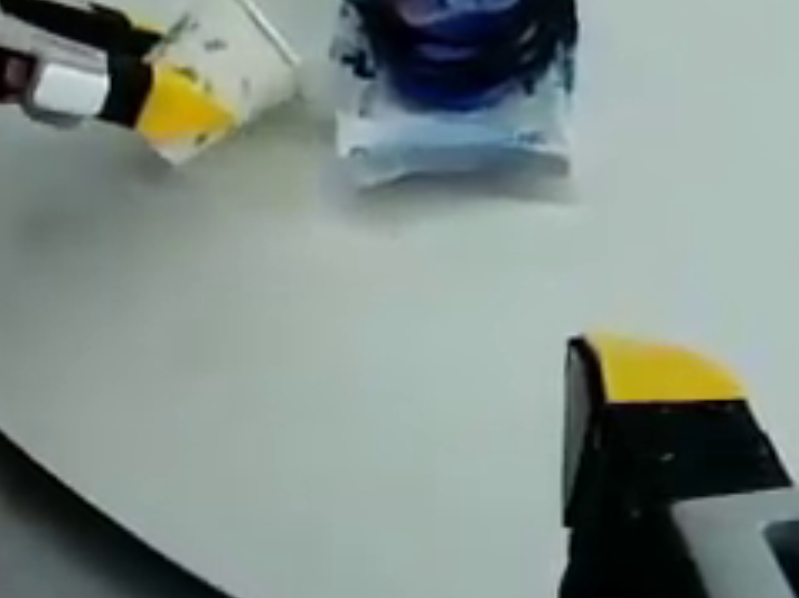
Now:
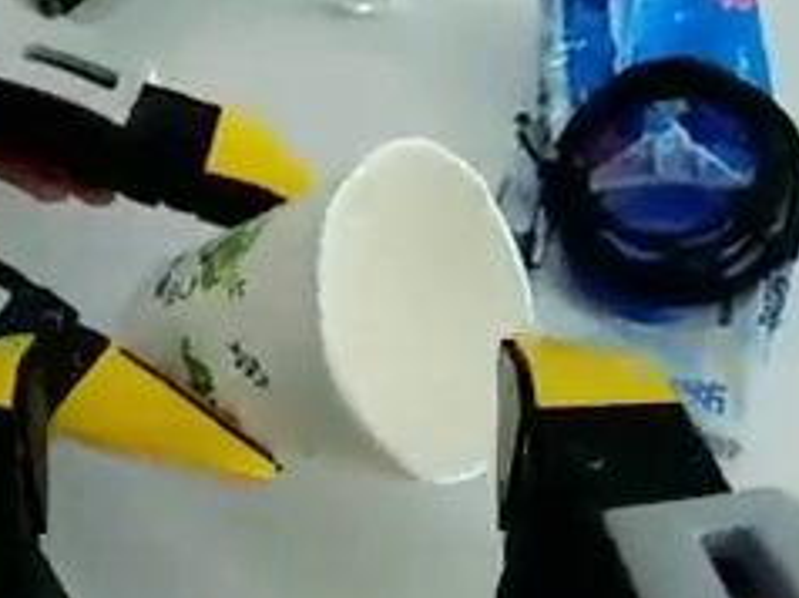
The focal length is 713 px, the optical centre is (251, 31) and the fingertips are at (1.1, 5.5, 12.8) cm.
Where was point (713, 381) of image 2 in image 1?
[532, 130]
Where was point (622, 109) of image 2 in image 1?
out of view
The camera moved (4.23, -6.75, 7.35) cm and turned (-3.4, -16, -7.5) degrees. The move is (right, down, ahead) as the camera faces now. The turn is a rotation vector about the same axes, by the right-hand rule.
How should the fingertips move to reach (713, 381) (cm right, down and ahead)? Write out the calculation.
Match in image 1: (532, 130)
Lens distortion: too large to triangulate
Depth by eye ≈ 17.5 cm
Right of the camera ≈ 15.0 cm
Down from the camera ≈ 11.4 cm
From the fingertips = (right, down, depth) − fingertips = (15.0, 11.4, 17.5) − (1.1, 5.5, 12.8) = (13.9, 5.9, 4.7) cm
Is that point where the fingertips would close? no
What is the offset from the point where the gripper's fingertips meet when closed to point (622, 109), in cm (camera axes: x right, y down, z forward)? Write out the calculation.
Match in image 1: out of view, so can't triangulate
Depth by eye ≈ 25.0 cm
Right of the camera ≈ 14.5 cm
Down from the camera ≈ 3.0 cm
From the fingertips = (right, down, depth) − fingertips = (14.5, 3.0, 25.0) − (1.1, 5.5, 12.8) = (13.4, -2.5, 12.2) cm
Is that point where the fingertips would close? no
